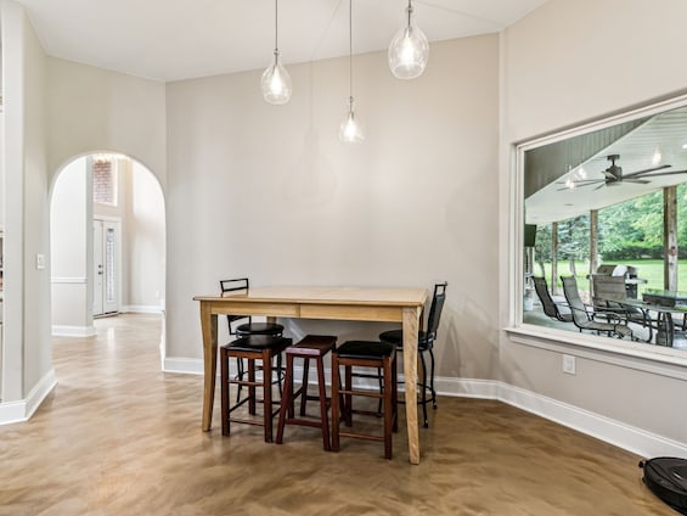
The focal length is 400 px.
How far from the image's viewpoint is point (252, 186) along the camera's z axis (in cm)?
394

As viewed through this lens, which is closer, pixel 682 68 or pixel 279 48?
pixel 682 68

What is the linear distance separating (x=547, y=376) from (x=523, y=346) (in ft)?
0.92

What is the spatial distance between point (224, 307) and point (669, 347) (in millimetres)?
2725

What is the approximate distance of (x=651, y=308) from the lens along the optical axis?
252 cm

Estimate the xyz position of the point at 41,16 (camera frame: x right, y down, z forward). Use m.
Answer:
(-2.32, -1.85, 3.07)

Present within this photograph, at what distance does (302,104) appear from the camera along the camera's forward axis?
12.5 feet

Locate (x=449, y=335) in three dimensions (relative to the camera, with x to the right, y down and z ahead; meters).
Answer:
(0.91, 0.67, 3.47)

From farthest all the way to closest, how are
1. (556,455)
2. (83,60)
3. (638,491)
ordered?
(83,60) > (556,455) > (638,491)

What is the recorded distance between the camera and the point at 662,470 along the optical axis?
204 cm

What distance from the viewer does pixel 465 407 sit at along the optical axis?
316 cm

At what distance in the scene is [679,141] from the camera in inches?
93.5

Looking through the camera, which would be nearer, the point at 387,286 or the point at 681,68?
the point at 681,68

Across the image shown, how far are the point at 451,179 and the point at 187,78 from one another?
281cm

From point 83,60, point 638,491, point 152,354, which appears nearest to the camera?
point 638,491

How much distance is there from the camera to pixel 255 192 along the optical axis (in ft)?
12.9

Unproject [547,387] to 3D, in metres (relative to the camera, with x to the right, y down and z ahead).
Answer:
(1.51, 0.96, 2.98)

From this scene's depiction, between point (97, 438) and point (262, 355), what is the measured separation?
1.22m

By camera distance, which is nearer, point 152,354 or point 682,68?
point 682,68

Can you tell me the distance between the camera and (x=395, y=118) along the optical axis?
11.7 ft

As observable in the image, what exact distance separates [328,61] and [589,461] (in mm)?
3653

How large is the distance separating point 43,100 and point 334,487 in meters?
3.84

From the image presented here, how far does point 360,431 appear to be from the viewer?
2714 millimetres
